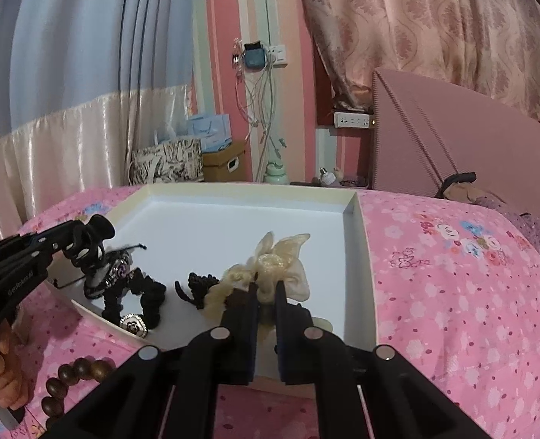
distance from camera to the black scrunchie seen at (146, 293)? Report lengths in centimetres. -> 18.1 cm.
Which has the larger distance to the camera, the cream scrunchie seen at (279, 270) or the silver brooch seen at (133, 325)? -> The silver brooch.
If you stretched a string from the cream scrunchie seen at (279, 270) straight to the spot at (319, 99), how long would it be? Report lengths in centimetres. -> 91.4 cm.
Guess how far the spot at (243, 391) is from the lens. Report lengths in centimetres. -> 12.2 cm.
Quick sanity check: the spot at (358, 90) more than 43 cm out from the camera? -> Yes.
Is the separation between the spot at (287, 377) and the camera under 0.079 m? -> Yes.
